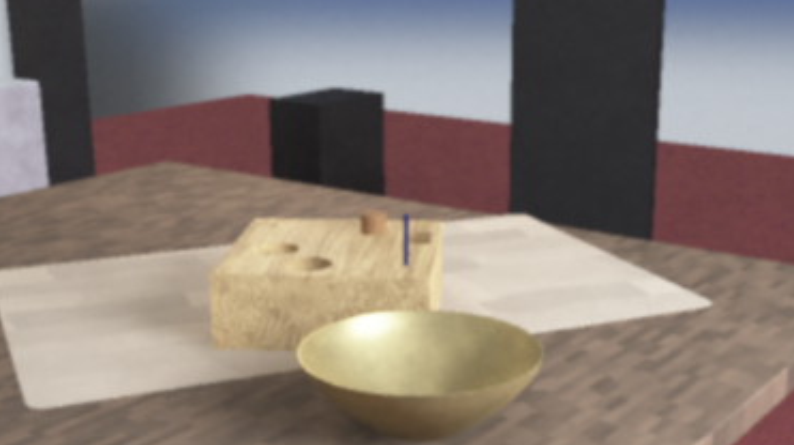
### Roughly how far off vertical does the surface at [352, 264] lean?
90°

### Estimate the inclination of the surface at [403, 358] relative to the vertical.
47°

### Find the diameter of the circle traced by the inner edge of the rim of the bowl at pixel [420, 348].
18.9 cm

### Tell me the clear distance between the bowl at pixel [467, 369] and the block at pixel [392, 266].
6.1 cm

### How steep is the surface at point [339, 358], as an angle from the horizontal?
48°

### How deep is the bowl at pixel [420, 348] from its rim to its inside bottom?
6.0 cm

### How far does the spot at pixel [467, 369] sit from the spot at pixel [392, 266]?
16.1 cm

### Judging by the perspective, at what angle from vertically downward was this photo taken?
76°

